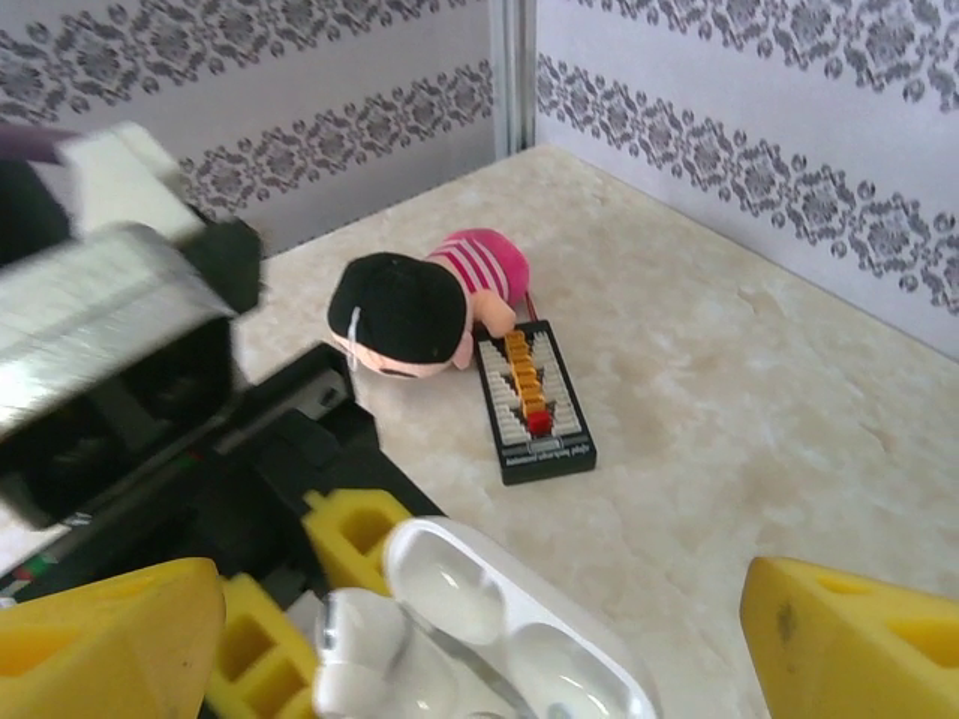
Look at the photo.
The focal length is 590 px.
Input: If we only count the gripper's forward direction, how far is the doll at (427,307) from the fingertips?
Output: Around 33.3 cm.
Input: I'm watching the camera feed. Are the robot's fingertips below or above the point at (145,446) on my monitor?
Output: Below.
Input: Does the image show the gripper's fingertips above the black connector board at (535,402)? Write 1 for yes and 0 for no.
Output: 0.
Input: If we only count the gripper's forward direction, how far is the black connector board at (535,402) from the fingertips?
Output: Around 30.9 cm.
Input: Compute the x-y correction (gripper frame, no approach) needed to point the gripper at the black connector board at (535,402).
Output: Right by 4.2 cm, then down by 14.0 cm.
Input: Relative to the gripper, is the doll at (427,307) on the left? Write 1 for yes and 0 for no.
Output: 1
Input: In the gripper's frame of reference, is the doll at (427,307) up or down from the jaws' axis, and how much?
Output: Down by 7.5 cm.
